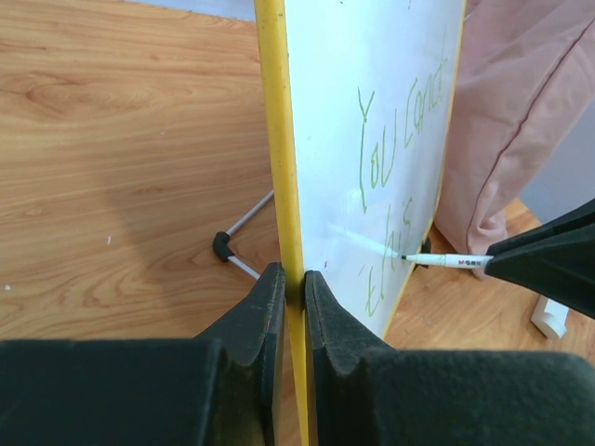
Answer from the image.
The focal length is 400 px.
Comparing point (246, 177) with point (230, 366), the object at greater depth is point (246, 177).
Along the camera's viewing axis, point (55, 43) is 353 millimetres out.
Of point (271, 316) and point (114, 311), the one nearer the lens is point (271, 316).
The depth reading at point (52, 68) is 334 millimetres.
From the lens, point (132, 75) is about 380 millimetres away.
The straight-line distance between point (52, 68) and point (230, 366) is 384 millimetres.
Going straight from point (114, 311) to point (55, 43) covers 261 millimetres.
